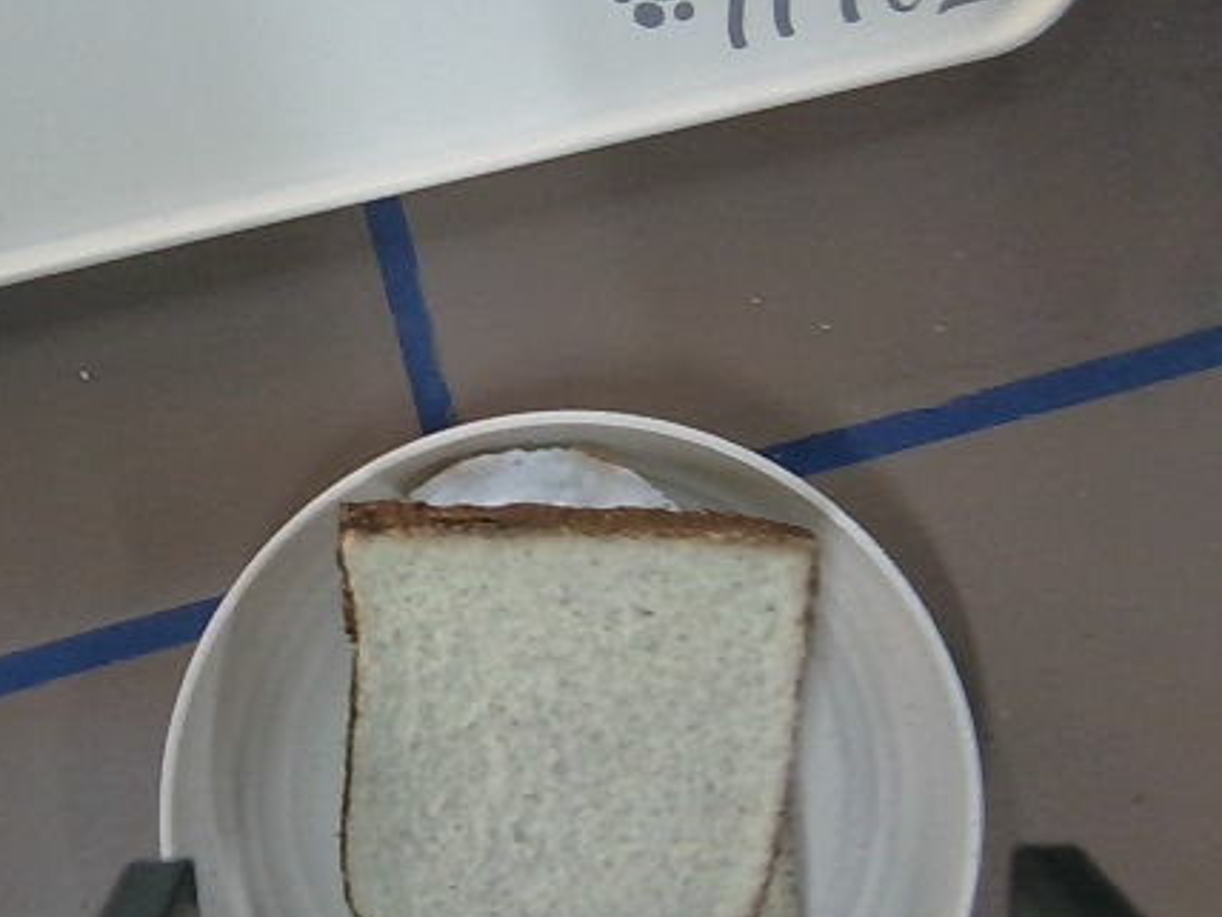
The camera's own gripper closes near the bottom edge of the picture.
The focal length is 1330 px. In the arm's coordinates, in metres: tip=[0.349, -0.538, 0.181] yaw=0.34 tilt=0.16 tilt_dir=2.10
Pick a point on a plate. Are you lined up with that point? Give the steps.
Plate: pixel (886, 761)
Where the gripper would land: (571, 682)
Error right in the picture ≈ 0.080 m
Error up in the picture ≈ -0.027 m
Picture right, in the arm's axes = (cos(yaw), sin(yaw)) = (cos(0.34), sin(0.34)) = (0.943, 0.333)
Picture up, in the arm's axes = (-sin(yaw), cos(yaw)) = (-0.333, 0.943)
Move = error right * picture right + error up * picture up = 0.080 * (0.943, 0.333) + (-0.027) * (-0.333, 0.943) = (0.084, 0.001) m
Goal = tip + move = (0.349, -0.538) + (0.084, 0.001) = (0.433, -0.537) m
Length of the move = sqrt(0.084^2 + 0.001^2) = 0.084 m
Lined up (within 0.02 m)? 0.084 >= 0.02, so no
